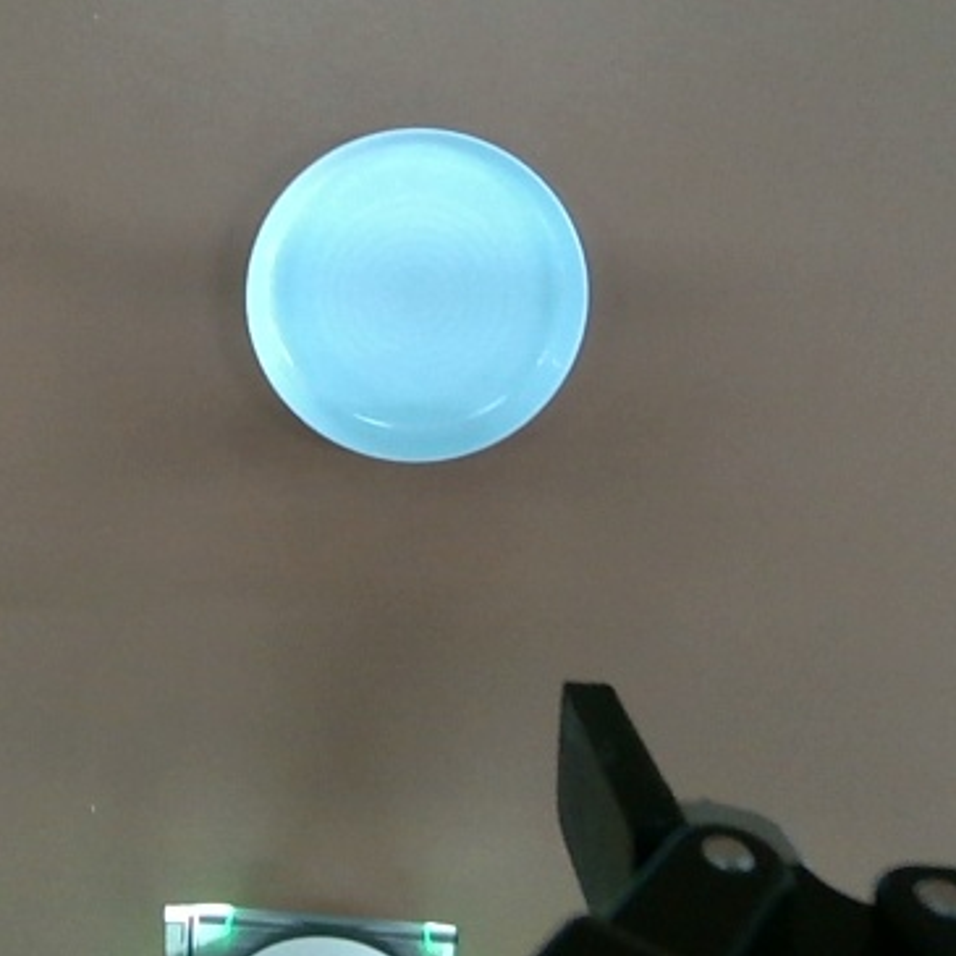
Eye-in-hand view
| TCP correction for the shiny blue plate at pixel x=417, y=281 | right by 6 cm, up by 4 cm |
| forward distance from the gripper tips along the approach axis to the shiny blue plate | 41 cm |
